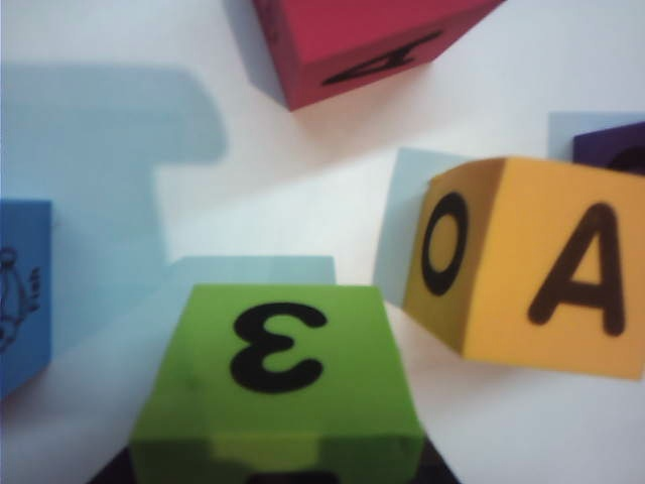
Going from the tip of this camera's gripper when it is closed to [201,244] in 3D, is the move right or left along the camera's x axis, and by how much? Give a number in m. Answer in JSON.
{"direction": "left", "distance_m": 0.033}

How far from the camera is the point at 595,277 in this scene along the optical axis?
0.112 metres

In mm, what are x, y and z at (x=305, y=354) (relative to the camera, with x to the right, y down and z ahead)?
(-5, 24, 98)

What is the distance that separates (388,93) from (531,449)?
141mm

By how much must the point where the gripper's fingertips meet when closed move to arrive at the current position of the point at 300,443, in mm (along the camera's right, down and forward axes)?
(4, -4, -17)

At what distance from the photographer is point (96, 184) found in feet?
0.464

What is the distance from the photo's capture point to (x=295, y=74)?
10.8 centimetres

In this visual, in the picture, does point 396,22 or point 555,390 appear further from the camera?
point 555,390

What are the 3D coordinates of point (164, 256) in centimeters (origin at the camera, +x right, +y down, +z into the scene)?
(-5.3, 0.4, 14.7)

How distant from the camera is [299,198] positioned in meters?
0.151

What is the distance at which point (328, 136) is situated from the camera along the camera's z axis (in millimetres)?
150

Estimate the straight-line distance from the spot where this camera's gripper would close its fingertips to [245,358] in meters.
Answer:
0.016

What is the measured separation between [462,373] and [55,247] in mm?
142

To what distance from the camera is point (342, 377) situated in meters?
0.091

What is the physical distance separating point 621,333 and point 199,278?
4.75 inches

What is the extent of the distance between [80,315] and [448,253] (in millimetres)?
115

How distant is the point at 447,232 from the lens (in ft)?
0.424

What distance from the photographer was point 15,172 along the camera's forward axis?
5.42 inches

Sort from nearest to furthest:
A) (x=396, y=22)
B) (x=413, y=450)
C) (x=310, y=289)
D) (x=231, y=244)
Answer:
(x=413, y=450), (x=396, y=22), (x=310, y=289), (x=231, y=244)

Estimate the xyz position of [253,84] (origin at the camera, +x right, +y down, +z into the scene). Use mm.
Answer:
(-25, -50, 145)

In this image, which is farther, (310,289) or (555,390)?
(555,390)

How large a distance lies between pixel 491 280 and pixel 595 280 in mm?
27

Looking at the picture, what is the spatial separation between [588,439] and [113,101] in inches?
8.12

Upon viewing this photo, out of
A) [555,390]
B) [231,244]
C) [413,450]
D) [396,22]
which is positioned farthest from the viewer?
[555,390]

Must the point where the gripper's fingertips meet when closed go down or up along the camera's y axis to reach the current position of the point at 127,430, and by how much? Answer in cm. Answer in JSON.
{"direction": "down", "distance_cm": 2.3}

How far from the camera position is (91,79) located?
13.8 centimetres

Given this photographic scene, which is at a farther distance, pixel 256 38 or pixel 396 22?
pixel 256 38
